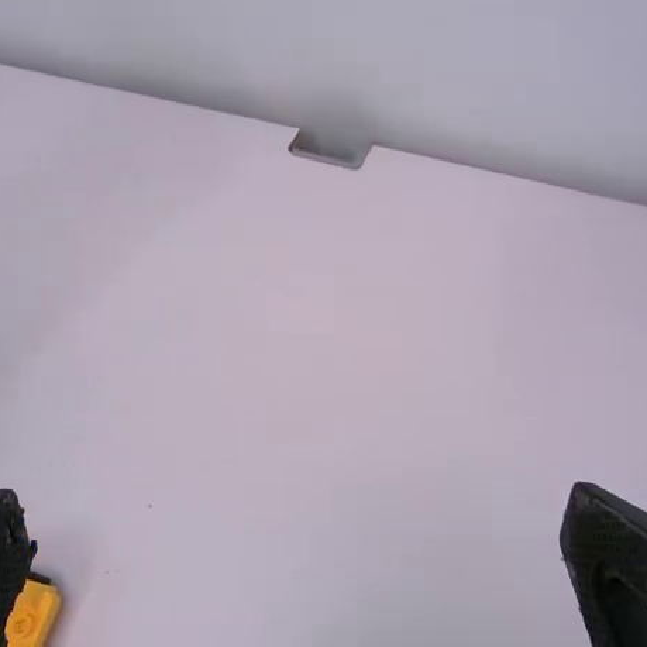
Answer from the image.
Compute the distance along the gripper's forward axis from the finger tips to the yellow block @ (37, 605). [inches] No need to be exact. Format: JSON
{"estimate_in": 4}
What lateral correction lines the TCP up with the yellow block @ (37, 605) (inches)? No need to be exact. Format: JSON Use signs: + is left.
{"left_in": 5}
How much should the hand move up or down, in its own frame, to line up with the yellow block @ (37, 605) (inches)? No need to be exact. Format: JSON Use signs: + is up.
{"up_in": -7}
